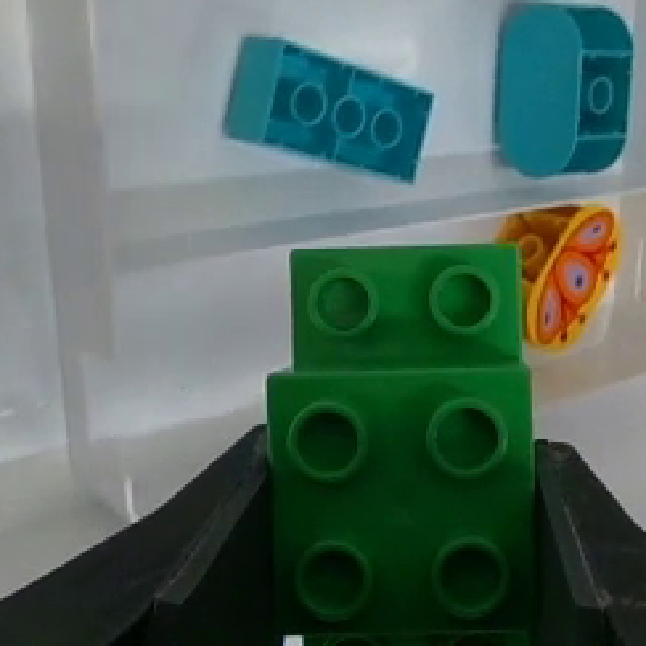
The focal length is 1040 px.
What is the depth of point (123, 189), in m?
0.304
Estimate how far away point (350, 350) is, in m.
0.140
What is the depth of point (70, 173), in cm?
29.1
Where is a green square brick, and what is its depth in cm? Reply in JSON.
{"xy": [403, 467], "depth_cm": 12.6}
